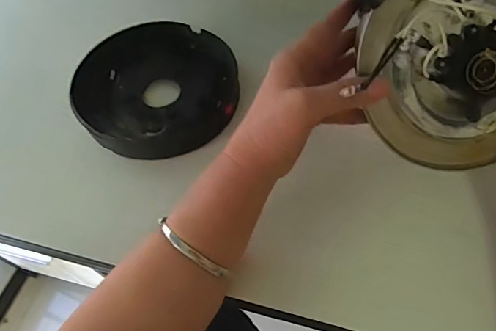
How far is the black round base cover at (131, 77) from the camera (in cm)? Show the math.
Edge pixels: (69, 92), (240, 92)
Real span ~ 16.8 cm
Apparent span = 240 - 69 = 171 px
Focal length ~ 420 px
Distance = focal length * real span / apparent span = 420 * 16.8 / 171 = 41.3 cm
